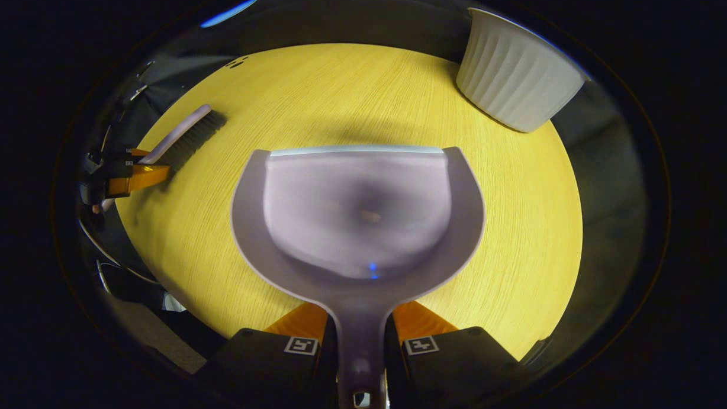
### Tell me the distance from the viewpoint to the spot at pixel (244, 188). I need it in meters.
0.14

### Is the camera closer to the spot at pixel (369, 67) than to the spot at pixel (306, 174)?
nope

### The spot at pixel (329, 286) is how far from the camera (meters)?
0.13

### How far does the camera sit from the spot at pixel (507, 251) (meters)?
0.16

### What's the distance between the spot at pixel (507, 251) and the spot at pixel (244, 188) (meters)?
0.27

### Which one is closer up, the spot at pixel (504, 147) or the spot at pixel (382, 208)?
spot at pixel (382, 208)

